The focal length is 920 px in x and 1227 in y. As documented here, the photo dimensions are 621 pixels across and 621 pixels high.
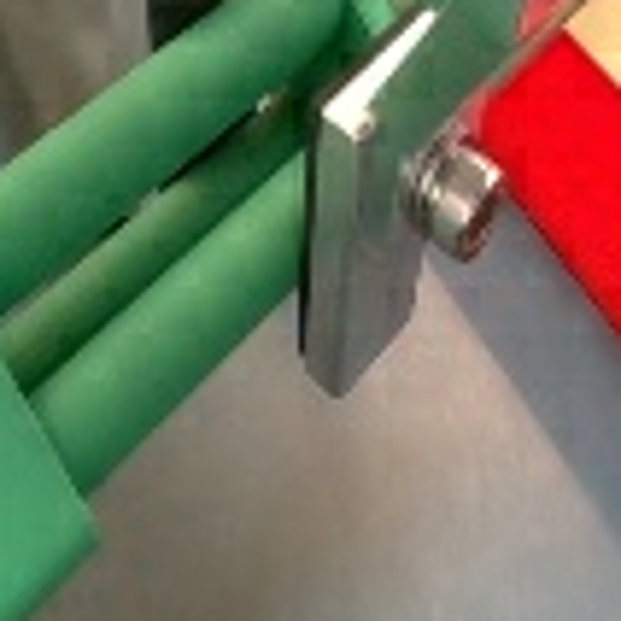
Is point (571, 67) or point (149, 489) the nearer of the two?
point (149, 489)

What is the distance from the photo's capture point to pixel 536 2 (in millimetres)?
120

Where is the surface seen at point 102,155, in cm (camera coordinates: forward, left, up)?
(12.3, 2.8, 1.6)

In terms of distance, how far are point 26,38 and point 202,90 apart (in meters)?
0.17

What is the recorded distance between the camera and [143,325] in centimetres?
12.1

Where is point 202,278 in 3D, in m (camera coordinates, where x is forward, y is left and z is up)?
(0.126, 0.015, 0.003)

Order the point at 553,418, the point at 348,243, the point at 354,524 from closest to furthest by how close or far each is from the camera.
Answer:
the point at 348,243
the point at 354,524
the point at 553,418

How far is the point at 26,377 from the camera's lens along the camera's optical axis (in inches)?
4.78

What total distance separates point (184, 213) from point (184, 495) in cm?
10.9

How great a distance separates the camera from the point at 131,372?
118 millimetres

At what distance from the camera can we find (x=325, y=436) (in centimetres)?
24.8

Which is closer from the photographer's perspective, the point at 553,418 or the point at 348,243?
the point at 348,243

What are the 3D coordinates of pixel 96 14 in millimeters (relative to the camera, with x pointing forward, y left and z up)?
(324, 76, 78)

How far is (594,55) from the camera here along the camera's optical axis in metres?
0.26

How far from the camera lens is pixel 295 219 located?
0.14 m

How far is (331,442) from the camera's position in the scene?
24.8 cm

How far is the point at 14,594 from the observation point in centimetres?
9.8

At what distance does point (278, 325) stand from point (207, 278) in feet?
0.46

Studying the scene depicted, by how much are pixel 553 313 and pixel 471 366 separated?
3.1 cm

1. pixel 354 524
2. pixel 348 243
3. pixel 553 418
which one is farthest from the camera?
pixel 553 418

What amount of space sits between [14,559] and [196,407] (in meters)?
0.15

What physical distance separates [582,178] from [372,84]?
0.556 feet
